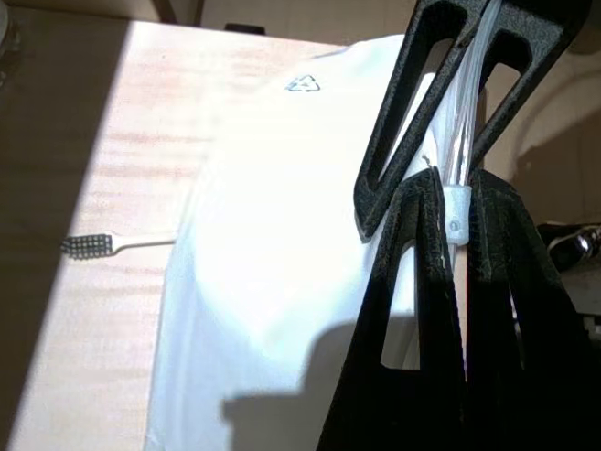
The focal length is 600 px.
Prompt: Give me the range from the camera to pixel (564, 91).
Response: Approx. 1.126 metres

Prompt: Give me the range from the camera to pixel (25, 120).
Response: Approx. 0.332 metres

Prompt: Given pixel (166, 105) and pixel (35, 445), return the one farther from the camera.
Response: Pixel (166, 105)

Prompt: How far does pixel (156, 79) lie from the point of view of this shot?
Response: Approx. 0.337 metres

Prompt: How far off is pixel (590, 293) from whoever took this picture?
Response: Approx. 0.764 metres

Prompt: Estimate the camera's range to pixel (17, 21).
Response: Approx. 0.349 metres

